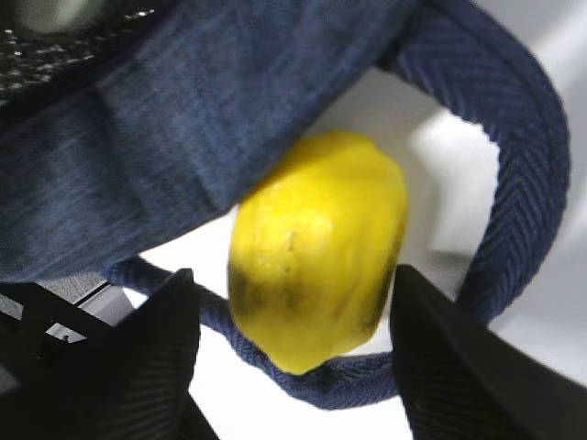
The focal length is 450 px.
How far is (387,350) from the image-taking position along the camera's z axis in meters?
0.146

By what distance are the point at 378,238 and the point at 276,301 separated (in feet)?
0.097

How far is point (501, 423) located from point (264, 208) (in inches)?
2.64

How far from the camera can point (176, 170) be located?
0.114m

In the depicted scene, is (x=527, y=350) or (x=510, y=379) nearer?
(x=510, y=379)

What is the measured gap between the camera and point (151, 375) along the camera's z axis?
84 mm

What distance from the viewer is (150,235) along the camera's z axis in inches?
4.62

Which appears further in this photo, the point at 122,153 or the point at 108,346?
the point at 122,153

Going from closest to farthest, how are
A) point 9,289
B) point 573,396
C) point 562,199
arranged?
1. point 573,396
2. point 562,199
3. point 9,289

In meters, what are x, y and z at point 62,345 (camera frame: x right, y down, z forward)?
(-0.216, 0.132, 0.421)

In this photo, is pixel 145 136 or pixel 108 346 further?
pixel 145 136

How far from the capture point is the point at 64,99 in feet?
0.359

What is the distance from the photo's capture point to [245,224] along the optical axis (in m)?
0.115

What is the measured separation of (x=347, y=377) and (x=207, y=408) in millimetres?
86

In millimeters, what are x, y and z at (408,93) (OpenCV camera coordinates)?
(30, -30, 122)

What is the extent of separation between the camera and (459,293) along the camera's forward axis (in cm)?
12.3

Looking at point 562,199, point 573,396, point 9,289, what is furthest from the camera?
point 9,289

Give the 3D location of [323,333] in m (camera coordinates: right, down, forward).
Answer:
(0.007, 0.033, 0.114)

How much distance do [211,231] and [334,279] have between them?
0.078 metres

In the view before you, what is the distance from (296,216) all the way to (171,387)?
4.6cm

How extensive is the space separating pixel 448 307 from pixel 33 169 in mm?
100

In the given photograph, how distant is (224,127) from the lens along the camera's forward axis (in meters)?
0.106

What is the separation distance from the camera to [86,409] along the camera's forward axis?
0.062 m
